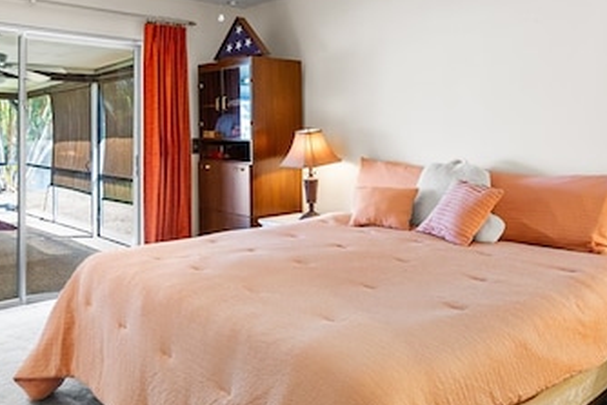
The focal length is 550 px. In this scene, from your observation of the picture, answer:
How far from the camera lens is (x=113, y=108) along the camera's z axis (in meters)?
5.16

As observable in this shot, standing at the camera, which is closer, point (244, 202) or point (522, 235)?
point (522, 235)

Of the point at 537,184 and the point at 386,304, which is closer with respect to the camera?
the point at 386,304

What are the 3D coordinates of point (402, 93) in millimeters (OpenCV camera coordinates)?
(746, -827, 4008)

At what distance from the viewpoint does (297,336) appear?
1678mm

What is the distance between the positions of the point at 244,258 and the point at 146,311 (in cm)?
53

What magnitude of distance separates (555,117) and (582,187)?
1.74 feet

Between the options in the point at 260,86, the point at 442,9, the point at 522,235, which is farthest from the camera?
the point at 260,86

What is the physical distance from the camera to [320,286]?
216 centimetres

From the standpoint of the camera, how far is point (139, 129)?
4854 millimetres

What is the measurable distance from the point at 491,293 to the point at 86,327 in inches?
69.9

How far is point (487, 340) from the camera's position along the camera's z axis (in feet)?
5.71

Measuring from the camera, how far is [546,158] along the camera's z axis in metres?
3.28

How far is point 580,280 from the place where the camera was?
2.30 meters

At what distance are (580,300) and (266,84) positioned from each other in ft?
10.2

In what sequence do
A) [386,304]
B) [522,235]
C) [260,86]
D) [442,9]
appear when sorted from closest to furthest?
1. [386,304]
2. [522,235]
3. [442,9]
4. [260,86]

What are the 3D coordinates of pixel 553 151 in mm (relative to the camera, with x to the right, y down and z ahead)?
(1510, -314, 3234)

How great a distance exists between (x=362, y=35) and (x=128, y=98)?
225 centimetres

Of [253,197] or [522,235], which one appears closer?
[522,235]

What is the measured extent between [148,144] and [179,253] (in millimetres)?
2317

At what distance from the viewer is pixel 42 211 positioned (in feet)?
17.3

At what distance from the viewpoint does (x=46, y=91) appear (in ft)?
15.7

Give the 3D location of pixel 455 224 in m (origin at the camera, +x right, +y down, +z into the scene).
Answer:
(0.84, 0.11, 3.03)
